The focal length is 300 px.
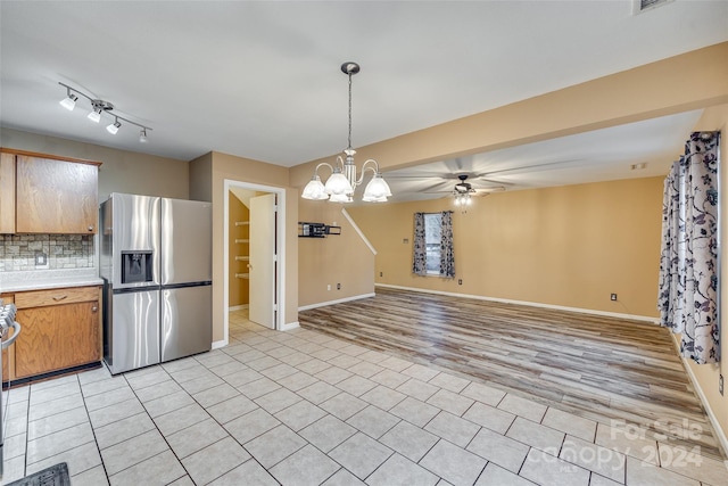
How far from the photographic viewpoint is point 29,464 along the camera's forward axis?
1946mm

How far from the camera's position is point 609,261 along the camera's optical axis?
5.85 m

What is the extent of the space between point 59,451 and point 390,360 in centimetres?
288

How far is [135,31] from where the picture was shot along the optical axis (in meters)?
1.74

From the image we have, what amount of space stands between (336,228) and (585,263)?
5.17m

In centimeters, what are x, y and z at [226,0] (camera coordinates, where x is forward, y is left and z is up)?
(152, 68, 121)

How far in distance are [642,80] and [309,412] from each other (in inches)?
136

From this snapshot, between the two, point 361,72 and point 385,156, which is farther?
point 385,156

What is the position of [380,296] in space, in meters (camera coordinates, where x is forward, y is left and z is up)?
(7.82, -0.42, -1.37)

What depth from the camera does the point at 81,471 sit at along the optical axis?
6.21 feet

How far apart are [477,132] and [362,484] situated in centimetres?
285

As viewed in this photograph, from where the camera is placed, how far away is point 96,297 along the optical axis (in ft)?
11.0

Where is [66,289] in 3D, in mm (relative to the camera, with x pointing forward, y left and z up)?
(3162, 3093, -485)

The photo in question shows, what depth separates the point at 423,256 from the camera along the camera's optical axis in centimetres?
841

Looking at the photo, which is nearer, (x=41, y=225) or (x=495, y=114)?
(x=495, y=114)

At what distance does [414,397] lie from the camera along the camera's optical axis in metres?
2.81

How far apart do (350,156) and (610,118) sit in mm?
1863

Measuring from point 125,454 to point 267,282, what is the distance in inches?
120

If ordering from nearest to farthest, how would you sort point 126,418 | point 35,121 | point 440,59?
point 440,59
point 126,418
point 35,121

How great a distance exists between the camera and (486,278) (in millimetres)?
7406

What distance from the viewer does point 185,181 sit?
4.58 metres

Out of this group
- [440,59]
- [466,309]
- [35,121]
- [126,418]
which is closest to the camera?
[440,59]

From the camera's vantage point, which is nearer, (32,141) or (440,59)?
(440,59)
